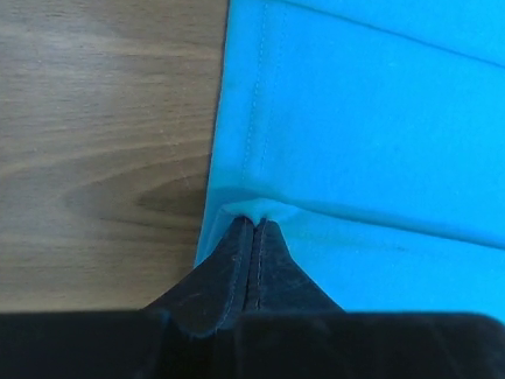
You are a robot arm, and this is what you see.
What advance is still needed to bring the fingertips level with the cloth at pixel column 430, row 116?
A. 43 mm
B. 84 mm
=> A
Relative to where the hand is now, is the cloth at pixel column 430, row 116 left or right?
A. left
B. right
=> B
